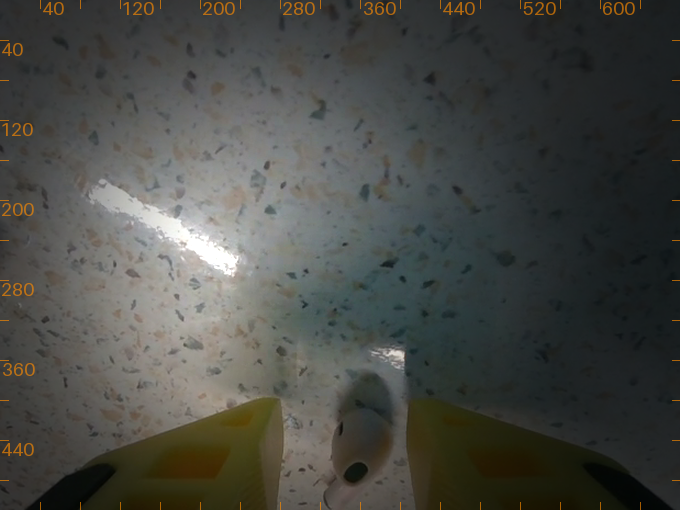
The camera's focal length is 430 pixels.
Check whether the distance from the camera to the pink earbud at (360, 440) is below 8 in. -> Yep.
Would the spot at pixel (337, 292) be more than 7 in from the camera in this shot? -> Nope.
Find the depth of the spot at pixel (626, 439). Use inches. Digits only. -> 3.8
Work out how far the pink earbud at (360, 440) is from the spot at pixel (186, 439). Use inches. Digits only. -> 1.5
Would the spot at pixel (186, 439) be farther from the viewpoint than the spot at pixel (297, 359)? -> Nope.
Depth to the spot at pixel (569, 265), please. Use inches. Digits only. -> 3.3
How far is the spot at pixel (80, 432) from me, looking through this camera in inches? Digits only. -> 4.3
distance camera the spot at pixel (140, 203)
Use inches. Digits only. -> 3.4
